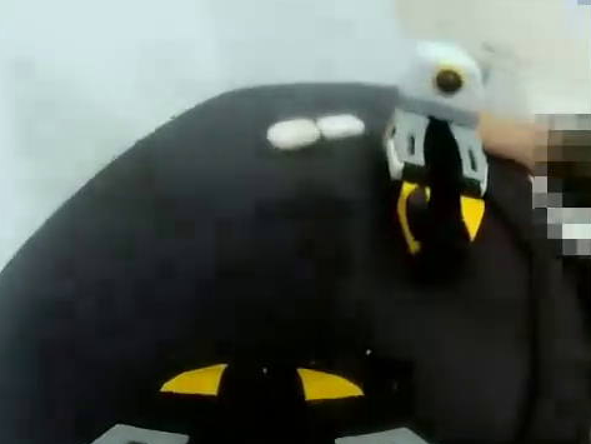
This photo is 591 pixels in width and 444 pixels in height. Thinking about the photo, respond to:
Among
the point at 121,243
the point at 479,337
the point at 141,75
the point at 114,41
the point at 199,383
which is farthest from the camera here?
the point at 141,75

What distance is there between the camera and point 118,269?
189 mm

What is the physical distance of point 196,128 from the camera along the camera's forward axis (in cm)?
45.5

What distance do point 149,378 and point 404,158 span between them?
9.13 inches

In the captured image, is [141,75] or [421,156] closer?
[421,156]

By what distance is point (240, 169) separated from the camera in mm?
289

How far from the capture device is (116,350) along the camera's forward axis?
0.422 feet

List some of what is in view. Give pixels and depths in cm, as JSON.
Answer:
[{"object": "round black table", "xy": [143, 277], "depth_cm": 17.9}]

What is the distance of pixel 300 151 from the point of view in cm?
30.5

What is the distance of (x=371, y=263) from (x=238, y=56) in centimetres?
76.3

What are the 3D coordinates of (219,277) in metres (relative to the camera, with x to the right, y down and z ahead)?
(-0.052, 0.037, 0.173)

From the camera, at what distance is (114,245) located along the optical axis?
0.215 metres

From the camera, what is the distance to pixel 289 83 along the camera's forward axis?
0.692m

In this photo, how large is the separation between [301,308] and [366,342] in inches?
1.70

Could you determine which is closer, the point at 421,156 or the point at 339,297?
the point at 339,297

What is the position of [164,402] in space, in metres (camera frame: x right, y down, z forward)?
(-0.041, 0.058, 0.063)

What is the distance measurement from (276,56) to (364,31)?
10.18 inches

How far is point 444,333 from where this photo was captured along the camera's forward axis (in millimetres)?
123
